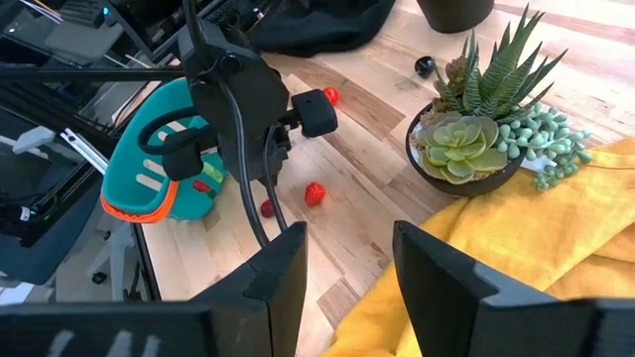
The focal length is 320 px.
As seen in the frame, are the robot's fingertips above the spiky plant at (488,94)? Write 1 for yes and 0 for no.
0.
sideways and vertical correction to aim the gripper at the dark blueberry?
11.1cm right and 4.9cm up to line up with the dark blueberry.
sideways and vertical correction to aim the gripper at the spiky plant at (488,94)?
12.1cm right and 2.9cm up to line up with the spiky plant at (488,94).
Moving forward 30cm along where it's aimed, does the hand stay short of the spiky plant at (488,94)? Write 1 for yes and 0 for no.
0
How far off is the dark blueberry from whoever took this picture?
The camera is 39.1cm from the dark blueberry.
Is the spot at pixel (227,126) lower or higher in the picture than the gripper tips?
In the picture, the spot at pixel (227,126) appears higher than the gripper tips.
